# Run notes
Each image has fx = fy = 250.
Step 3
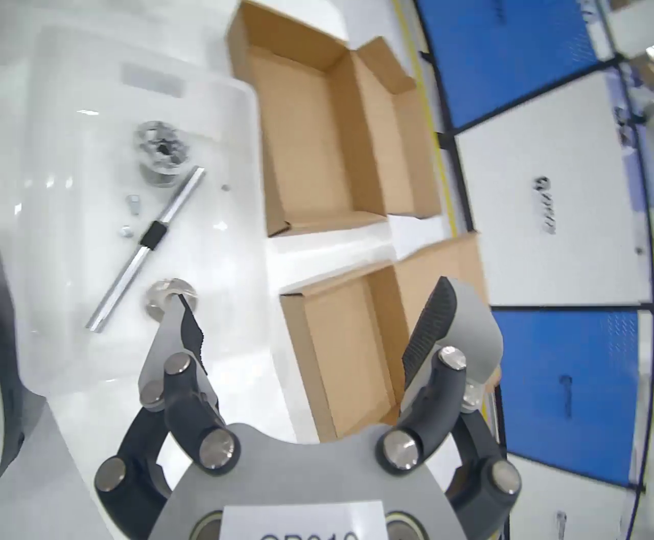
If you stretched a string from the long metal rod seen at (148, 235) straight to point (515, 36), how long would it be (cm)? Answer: 265.8 centimeters
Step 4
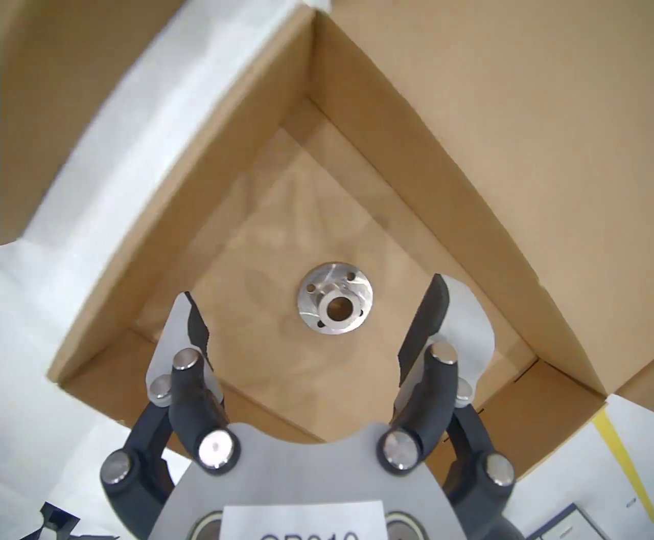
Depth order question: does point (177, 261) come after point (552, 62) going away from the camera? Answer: Yes
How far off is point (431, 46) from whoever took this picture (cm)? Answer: 8.9 centimeters
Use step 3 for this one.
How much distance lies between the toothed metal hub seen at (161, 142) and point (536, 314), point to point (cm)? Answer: 246.3 centimeters
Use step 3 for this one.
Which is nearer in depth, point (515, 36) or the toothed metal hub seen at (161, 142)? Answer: The toothed metal hub seen at (161, 142)
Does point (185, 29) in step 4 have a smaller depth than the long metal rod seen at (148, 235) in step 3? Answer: Yes
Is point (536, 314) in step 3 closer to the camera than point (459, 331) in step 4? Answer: No
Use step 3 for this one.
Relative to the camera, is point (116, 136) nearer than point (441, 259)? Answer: Yes
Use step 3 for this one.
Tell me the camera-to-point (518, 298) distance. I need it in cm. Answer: 195.3 centimeters
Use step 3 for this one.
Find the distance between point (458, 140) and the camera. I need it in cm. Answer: 201.6 centimeters
